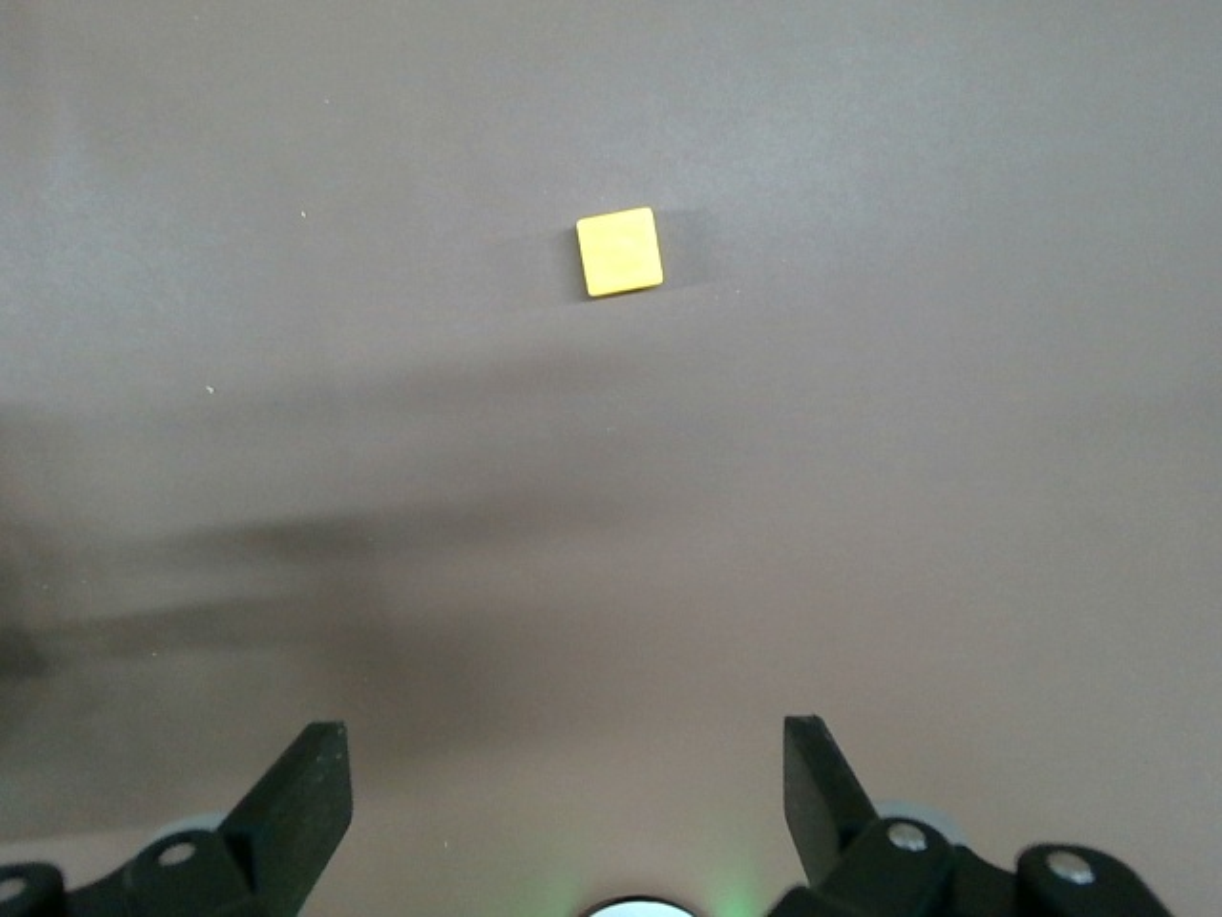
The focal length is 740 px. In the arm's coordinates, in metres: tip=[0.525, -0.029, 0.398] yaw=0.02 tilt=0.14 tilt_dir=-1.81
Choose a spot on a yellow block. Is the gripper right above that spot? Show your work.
Yellow block: pixel (621, 258)
Going straight down, the gripper lands at: (615, 404)
Gap right in the picture ≈ 0.007 m
Gap up in the picture ≈ 0.105 m
Picture right, in the arm's axes = (cos(yaw), sin(yaw)) = (cos(0.02), sin(0.02)) = (1.000, 0.020)
Picture up, in the arm's axes = (-sin(yaw), cos(yaw)) = (-0.020, 1.000)
Move = gap right · picture right + gap up · picture up = 0.007 · (1.000, 0.020) + 0.105 · (-0.020, 1.000) = (0.005, 0.105) m
New position = tip + move = (0.525, -0.029) + (0.005, 0.105) = (0.530, 0.076) m
Distance to move = √(0.005² + 0.105²) = 0.105 m
Lined up (within 0.02 m)? 0.105 ≥ 0.02, so no
